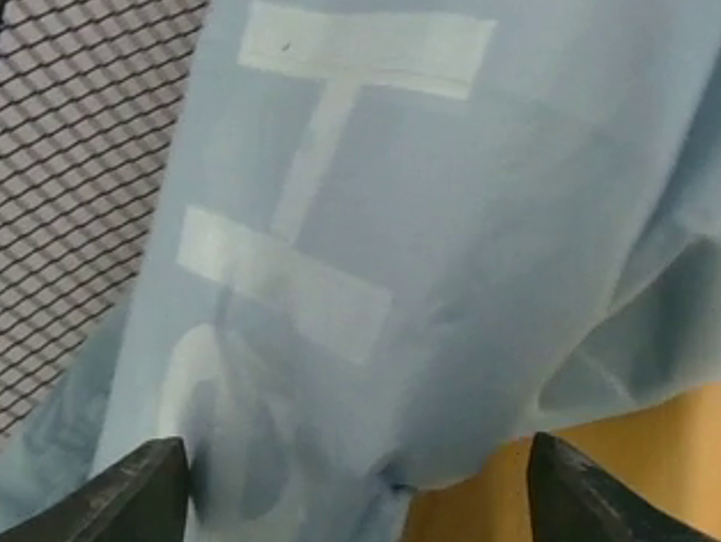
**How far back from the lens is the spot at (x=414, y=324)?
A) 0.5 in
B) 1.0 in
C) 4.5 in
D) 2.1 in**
C

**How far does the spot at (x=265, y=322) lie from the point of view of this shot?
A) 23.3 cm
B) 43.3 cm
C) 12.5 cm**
C

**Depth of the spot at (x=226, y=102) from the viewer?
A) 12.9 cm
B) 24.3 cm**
A

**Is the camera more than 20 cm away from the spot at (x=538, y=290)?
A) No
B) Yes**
A

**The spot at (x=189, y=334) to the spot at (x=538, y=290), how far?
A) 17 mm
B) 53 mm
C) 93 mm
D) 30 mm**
B

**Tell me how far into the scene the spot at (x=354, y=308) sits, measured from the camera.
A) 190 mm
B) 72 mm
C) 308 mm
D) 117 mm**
D

